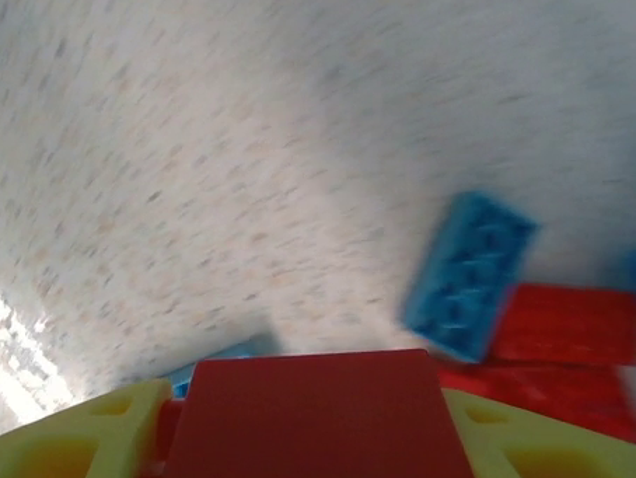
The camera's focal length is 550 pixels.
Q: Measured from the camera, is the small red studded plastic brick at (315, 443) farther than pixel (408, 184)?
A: Nope.
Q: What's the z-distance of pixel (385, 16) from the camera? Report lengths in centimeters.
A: I'd say 23.9 cm.
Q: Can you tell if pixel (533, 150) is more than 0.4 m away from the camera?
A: Nope.
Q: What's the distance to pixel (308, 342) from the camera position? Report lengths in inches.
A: It's about 9.4 in away.
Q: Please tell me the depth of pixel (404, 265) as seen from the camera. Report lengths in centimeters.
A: Approximately 24.4 cm.
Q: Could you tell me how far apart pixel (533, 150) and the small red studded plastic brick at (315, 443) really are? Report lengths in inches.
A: Roughly 8.4 in in a straight line.
